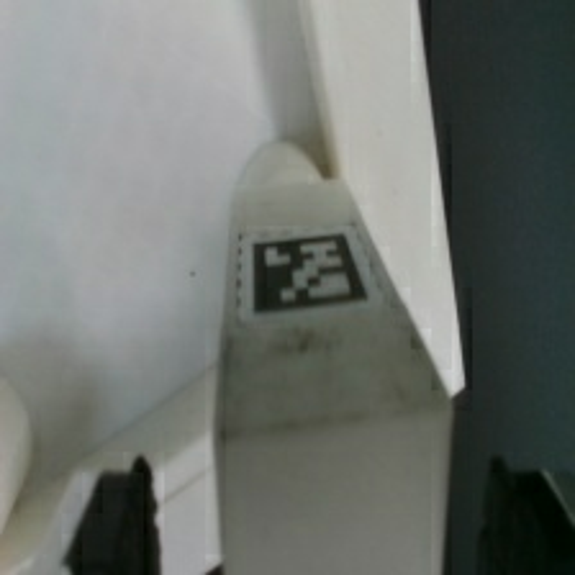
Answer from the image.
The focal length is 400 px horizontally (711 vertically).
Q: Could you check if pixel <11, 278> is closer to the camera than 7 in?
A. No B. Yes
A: B
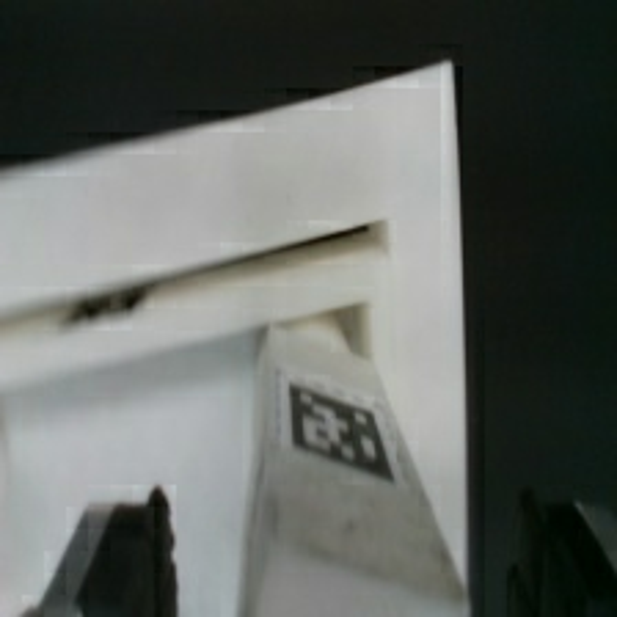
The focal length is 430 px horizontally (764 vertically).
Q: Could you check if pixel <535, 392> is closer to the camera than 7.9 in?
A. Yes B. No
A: A
